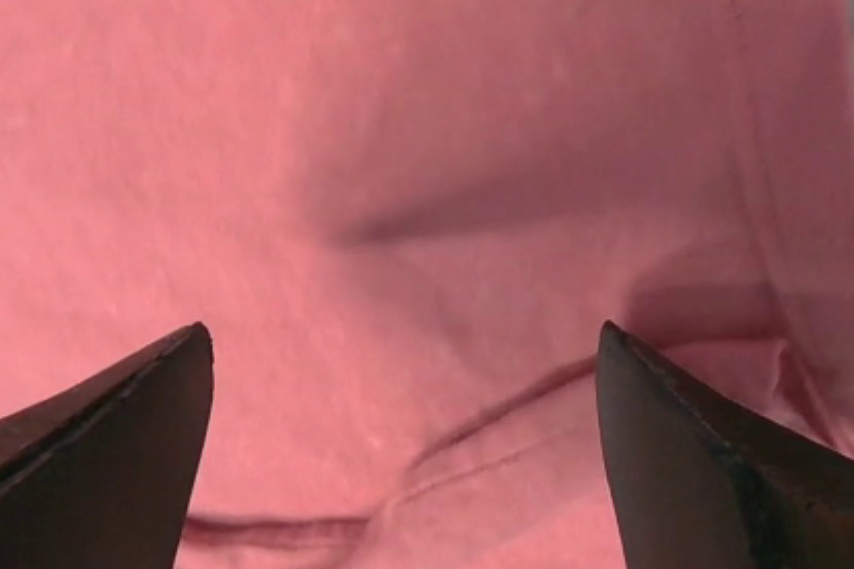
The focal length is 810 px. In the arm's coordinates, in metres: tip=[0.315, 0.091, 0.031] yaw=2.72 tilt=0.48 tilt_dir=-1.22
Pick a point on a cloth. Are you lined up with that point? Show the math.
Cloth: pixel (397, 71)
Where the gripper would land: (437, 290)
Error right in the picture ≈ -0.007 m
Error up in the picture ≈ 0.046 m
Picture right, in the arm's axes = (cos(yaw), sin(yaw)) = (cos(2.72), sin(2.72)) = (-0.912, 0.409)
Picture up, in the arm's axes = (-sin(yaw), cos(yaw)) = (-0.409, -0.912)
Move = error right × picture right + error up × picture up = -0.007 × (-0.912, 0.409) + 0.046 × (-0.409, -0.912) = (-0.012, -0.045) m
Target = tip + move = (0.315, 0.091) + (-0.012, -0.045) = (0.303, 0.046) m
Length of the move = √((-0.012)² + (-0.045)²) = 0.047 m
Lined up (within 0.02 m)? 0.047 ≥ 0.02, so no
